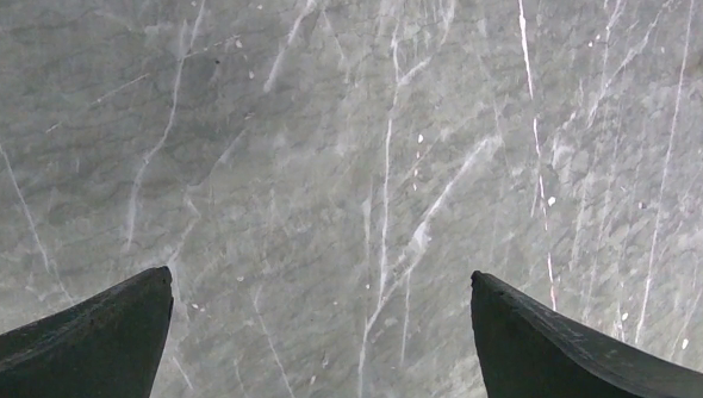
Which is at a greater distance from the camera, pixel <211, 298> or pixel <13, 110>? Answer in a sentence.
Out of pixel <211, 298> and pixel <13, 110>, the one further from the camera is pixel <211, 298>.
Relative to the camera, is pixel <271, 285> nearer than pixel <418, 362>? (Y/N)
Y
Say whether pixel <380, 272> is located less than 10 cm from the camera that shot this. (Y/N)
N
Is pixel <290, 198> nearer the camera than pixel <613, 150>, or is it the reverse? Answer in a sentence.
When pixel <290, 198> and pixel <613, 150> are compared by distance to the camera, the closer is pixel <290, 198>.
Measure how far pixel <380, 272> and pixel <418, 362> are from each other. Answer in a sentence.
The distance from pixel <380, 272> to pixel <418, 362> is 7.0 cm.
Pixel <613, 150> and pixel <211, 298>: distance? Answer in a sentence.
Pixel <613, 150> and pixel <211, 298> sit about 33.1 cm from each other.
